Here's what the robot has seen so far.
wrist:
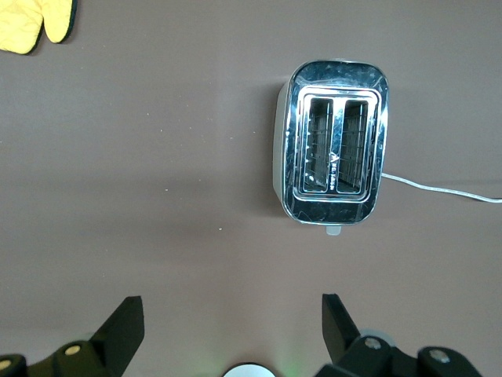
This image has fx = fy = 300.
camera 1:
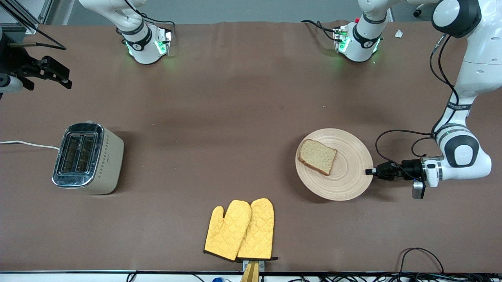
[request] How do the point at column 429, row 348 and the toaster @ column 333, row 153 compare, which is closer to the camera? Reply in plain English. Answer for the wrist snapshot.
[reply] The nearer to the camera, of the point at column 429, row 348 and the toaster @ column 333, row 153, is the point at column 429, row 348.
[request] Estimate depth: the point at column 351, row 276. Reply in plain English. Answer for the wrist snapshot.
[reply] Along the camera's viewing axis, the point at column 351, row 276 is 687 mm out.
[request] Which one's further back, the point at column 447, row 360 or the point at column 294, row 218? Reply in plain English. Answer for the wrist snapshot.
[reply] Comparing the point at column 294, row 218 and the point at column 447, row 360, the more distant object is the point at column 294, row 218.
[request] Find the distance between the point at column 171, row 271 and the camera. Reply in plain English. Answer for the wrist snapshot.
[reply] The distance from the camera to the point at column 171, row 271 comes out to 673 mm.
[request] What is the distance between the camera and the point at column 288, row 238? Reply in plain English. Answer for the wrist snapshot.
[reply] Seen from the camera, the point at column 288, row 238 lies at a depth of 667 mm.
